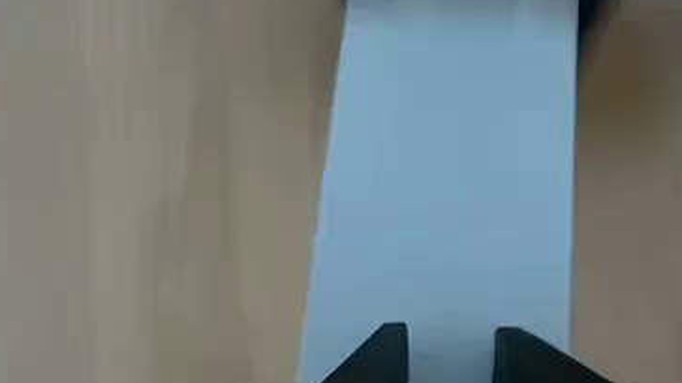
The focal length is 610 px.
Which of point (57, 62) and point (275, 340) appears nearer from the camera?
point (275, 340)

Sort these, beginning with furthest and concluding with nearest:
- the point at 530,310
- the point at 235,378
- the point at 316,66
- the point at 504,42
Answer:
the point at 316,66, the point at 235,378, the point at 504,42, the point at 530,310

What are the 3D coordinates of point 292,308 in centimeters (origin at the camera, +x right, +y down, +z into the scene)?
(-1.2, 3.0, 15.7)

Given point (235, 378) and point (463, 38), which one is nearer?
point (463, 38)

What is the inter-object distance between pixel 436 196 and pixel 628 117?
7.9 centimetres

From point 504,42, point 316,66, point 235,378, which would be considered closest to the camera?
point 504,42

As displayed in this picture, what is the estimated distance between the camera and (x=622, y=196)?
6.04 inches

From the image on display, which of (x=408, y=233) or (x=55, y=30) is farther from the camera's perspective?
(x=55, y=30)

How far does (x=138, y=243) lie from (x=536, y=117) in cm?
10.8

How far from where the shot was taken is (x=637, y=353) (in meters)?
0.14

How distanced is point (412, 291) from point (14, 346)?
0.377 ft

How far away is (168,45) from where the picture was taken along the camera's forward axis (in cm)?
18.4

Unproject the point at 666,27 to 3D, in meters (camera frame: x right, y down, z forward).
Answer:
(0.091, -0.046, 0.166)

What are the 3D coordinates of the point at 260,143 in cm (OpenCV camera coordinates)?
(-2.2, -1.3, 17.1)

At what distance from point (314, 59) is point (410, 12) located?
51 millimetres

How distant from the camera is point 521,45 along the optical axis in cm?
12.5

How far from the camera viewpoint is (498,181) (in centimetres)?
11.4

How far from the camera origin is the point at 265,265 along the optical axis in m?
0.16

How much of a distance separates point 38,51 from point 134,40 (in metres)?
0.03

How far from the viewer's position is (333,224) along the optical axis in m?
0.11

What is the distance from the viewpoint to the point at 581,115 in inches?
6.35

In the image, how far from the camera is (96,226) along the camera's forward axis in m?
0.17

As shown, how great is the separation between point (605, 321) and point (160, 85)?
0.449 ft
